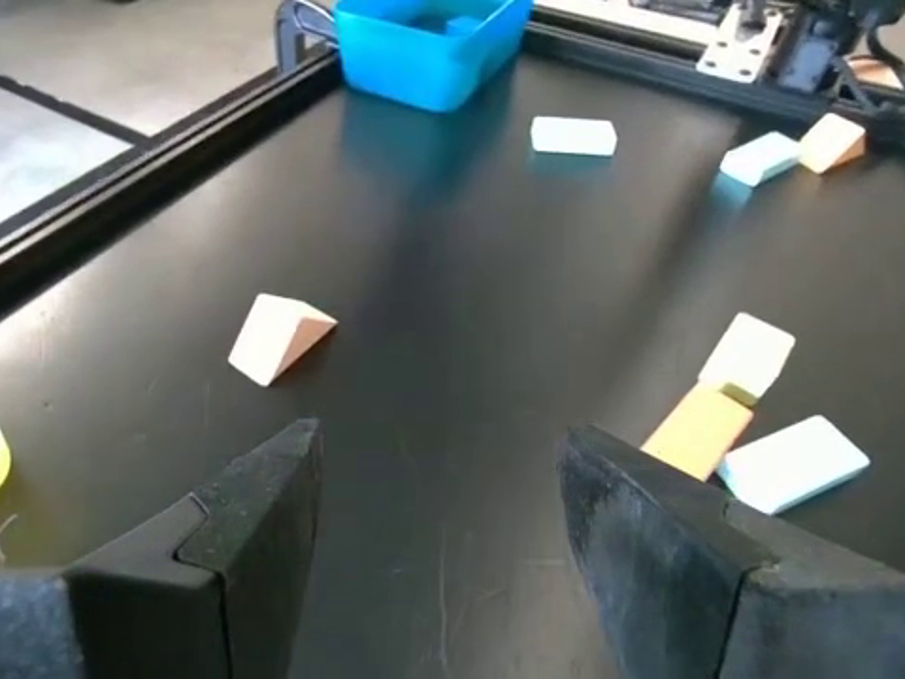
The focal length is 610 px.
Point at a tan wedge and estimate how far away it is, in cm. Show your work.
Position in the image: (278, 336)
Edge pixels: (256, 383), (300, 302)
Size in the image = sqrt((300 - 256)^2 + (383 - 302)^2) = 92 px
Real size ≈ 4.9 cm
Distance from the camera = focal length * real size / size in the image = 610 * 4.9 / 92 = 32.5 cm
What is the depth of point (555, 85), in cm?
55.5
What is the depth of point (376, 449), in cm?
29.5
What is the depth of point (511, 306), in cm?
36.3
